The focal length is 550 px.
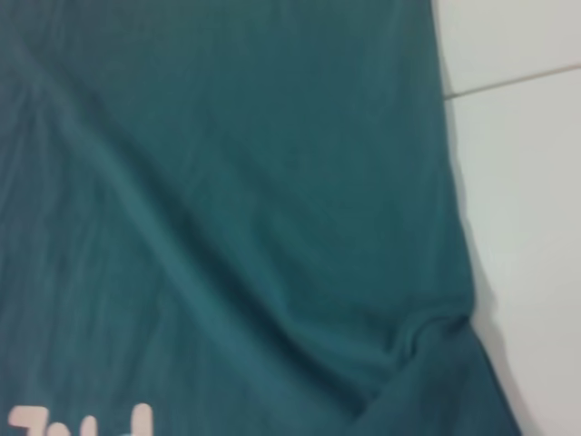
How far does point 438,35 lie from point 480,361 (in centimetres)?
20.3

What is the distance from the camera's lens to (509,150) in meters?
0.288

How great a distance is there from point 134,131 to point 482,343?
0.293m

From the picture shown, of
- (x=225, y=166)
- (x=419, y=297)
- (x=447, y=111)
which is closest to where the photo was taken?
(x=419, y=297)

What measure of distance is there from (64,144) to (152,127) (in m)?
0.087

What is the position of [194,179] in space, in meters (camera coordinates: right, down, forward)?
(-0.068, -0.028, 0.369)

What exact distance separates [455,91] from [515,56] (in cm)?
3.7

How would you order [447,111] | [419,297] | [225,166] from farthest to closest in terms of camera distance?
[225,166]
[447,111]
[419,297]

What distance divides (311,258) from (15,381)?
20.8 cm

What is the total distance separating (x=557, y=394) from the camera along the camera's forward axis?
229mm

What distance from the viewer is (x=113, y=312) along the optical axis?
1.128ft

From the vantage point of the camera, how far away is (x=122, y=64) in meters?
0.465

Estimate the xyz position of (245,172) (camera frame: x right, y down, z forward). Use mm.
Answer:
(-32, -31, 354)

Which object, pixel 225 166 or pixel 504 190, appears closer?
pixel 504 190

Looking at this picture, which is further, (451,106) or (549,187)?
(451,106)

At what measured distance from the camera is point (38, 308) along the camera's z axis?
37.2 cm

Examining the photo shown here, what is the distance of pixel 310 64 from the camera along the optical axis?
1.234 ft

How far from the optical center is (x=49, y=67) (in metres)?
0.508

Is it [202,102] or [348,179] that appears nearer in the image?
[348,179]

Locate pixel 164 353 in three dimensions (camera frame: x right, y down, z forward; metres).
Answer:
(-0.074, 0.075, 0.314)

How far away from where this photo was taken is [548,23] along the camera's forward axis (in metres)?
0.315

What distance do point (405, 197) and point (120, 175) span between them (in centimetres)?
21.3

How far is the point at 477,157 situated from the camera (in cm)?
29.4
